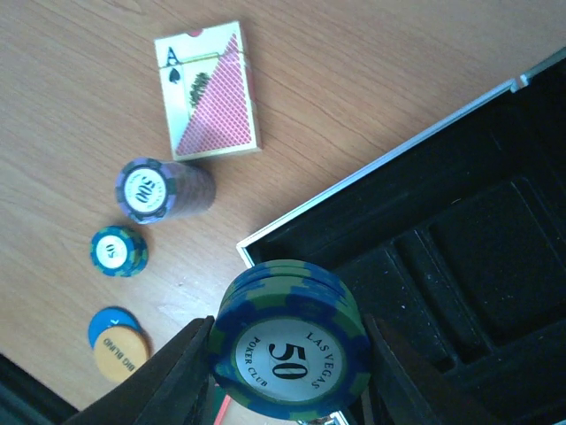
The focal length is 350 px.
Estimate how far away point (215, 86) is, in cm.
24.8
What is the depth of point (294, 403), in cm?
8.4
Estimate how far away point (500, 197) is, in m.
0.231
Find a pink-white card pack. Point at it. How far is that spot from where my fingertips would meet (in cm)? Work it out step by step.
Where the fingertips would meet: at (287, 334), depth: about 9.5 cm
Pink-white card pack: at (205, 73), depth: about 24.8 cm
Ahead = object depth - fingertip depth = 24.8 - 9.5 = 15.3 cm
Right of the fingertips: about -5.7 cm
Down from the fingertips: about -13.3 cm
Total distance = sqrt(ahead^2 + right^2 + down^2) = sqrt(15.3^2 + (-5.7)^2 + (-13.3)^2) = 21.1 cm
